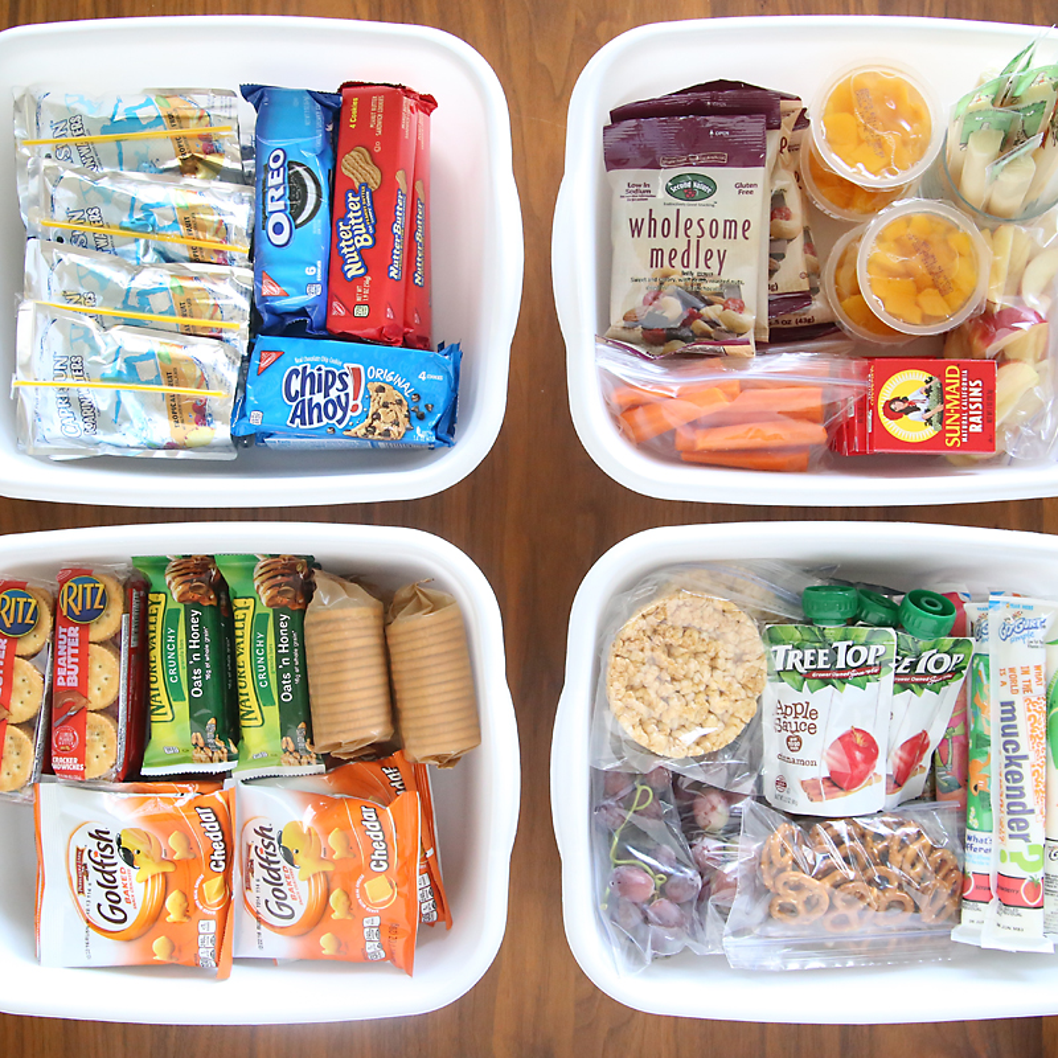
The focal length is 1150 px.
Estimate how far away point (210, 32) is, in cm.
77.5
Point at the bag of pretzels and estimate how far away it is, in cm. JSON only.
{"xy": [845, 889], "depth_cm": 76.9}
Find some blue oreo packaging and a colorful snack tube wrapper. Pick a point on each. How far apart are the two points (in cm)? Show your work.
Blue oreo packaging: at (292, 206), depth ≈ 79.7 cm
Colorful snack tube wrapper: at (372, 210), depth ≈ 79.3 cm
Offset in the image plane ≈ 5.6 cm
Depth offset = 79.7 − 79.3 = 0.4 cm
Straight-line distance = √(offset in the image plane² + depth offset²) = √(5.6² + 0.4²) = 5.6 cm
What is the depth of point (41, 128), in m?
0.783
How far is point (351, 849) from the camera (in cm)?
80.0
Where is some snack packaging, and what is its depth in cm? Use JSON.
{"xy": [977, 783], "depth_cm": 78.2}
